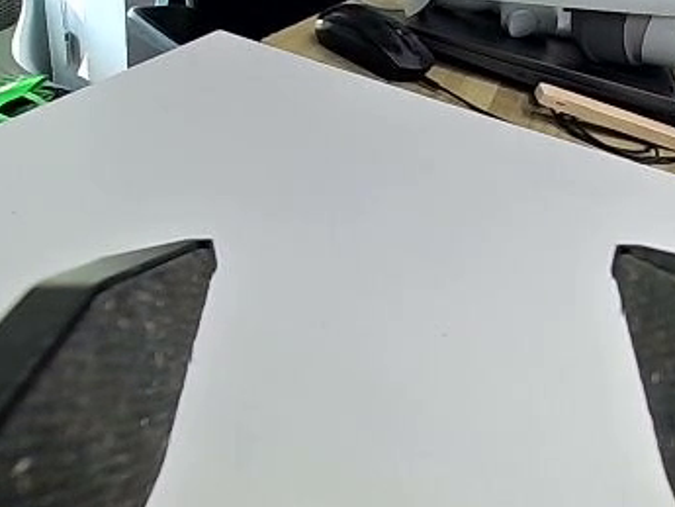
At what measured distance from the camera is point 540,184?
326 mm

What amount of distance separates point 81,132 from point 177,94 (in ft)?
0.214

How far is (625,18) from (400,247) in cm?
33.6

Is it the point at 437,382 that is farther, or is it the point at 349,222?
the point at 349,222

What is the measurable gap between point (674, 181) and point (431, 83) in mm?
190

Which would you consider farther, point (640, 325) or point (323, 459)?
point (323, 459)

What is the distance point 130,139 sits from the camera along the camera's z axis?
0.987ft

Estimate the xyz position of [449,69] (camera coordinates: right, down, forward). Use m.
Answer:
(0.092, -0.152, 0.478)

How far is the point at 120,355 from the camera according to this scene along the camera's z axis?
7.5 cm

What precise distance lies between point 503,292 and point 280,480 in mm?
124

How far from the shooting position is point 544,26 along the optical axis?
504 mm

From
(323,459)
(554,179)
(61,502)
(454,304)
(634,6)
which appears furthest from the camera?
(634,6)

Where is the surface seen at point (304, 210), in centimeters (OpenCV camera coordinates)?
(-1.5, -2.0, 27.3)

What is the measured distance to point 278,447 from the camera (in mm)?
174

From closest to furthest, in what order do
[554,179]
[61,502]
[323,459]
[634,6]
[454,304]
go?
[61,502], [323,459], [454,304], [554,179], [634,6]

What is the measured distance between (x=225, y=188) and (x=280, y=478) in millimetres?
148

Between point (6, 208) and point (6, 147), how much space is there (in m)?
0.050

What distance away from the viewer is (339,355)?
0.671 ft

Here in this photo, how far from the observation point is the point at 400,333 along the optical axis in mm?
216

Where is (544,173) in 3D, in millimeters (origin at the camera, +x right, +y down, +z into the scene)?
(123, -48, 339)

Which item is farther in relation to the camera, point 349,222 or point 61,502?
point 349,222

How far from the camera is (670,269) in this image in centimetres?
7.7

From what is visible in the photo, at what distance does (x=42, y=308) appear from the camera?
7.1cm
